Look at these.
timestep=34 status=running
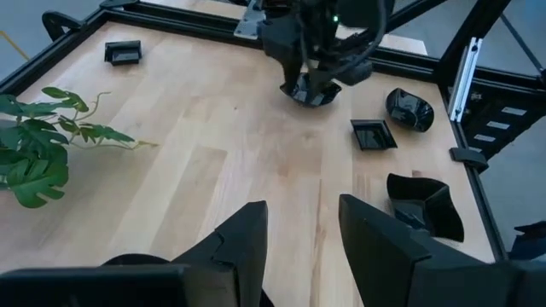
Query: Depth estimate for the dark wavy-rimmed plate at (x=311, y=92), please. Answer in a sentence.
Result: That's 0.42 meters.
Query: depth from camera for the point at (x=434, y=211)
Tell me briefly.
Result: Approximately 0.37 meters.
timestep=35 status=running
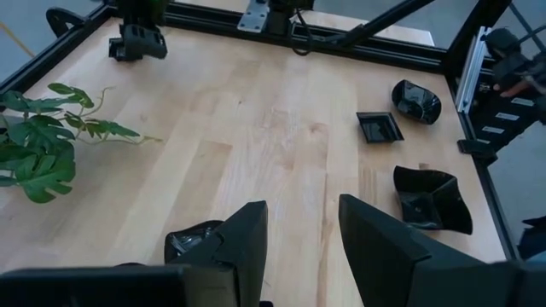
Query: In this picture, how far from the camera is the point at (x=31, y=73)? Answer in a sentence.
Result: It's 0.44 meters away.
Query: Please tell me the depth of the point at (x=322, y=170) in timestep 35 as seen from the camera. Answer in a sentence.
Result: I'd say 0.39 meters.
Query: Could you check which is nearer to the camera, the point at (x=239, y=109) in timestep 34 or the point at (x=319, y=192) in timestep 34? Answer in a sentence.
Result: Pretty sure it's the point at (x=319, y=192) in timestep 34.
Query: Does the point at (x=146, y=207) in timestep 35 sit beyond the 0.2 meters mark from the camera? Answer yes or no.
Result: yes
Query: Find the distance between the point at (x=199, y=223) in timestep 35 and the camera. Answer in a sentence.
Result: The point at (x=199, y=223) in timestep 35 sits about 0.33 meters away.
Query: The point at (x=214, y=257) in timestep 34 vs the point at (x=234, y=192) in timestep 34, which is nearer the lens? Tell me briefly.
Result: The point at (x=214, y=257) in timestep 34, it seems.
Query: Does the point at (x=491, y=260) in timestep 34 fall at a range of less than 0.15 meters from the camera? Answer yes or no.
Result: no
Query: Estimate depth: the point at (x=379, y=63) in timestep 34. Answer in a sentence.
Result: That's 0.57 meters.
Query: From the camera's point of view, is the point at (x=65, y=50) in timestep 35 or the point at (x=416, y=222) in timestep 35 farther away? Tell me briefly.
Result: The point at (x=65, y=50) in timestep 35, by depth.
